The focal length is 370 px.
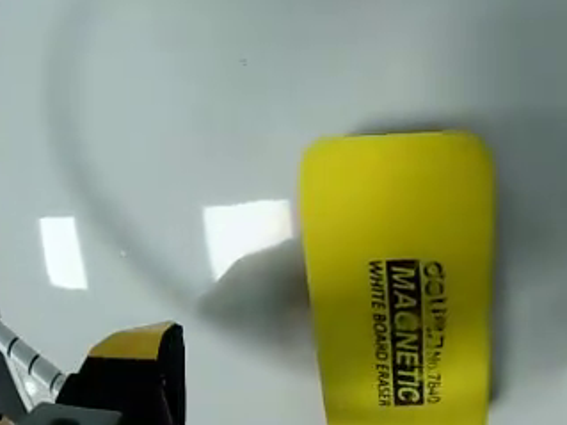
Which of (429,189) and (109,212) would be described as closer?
(429,189)

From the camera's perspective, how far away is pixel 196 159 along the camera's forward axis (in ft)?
0.440

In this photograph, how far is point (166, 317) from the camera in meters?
0.148

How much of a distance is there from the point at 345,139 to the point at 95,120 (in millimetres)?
119

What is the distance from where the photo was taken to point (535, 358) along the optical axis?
0.346ft

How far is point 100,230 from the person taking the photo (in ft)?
0.507

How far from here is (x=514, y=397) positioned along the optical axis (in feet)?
0.359

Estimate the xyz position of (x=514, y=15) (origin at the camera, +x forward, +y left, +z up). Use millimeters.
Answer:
(93, -73, 66)

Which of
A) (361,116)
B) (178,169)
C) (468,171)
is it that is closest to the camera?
(468,171)

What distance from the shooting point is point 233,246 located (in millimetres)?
134

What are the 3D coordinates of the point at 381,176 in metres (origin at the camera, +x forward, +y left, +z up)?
(0.090, -0.024, 0.009)

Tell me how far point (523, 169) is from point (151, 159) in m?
0.134

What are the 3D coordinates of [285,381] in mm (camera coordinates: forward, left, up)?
(135, 3, -65)

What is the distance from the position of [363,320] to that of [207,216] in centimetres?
6.8

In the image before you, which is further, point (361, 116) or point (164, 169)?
point (164, 169)

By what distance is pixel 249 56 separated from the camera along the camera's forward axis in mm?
124

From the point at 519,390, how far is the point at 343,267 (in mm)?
88

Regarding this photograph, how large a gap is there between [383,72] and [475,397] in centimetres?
10.5

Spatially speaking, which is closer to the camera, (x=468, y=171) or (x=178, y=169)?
(x=468, y=171)

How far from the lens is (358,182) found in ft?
0.301

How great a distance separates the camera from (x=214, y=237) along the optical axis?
0.445 feet

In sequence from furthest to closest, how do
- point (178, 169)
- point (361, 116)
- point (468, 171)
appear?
1. point (178, 169)
2. point (361, 116)
3. point (468, 171)

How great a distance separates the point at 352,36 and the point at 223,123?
0.054 metres
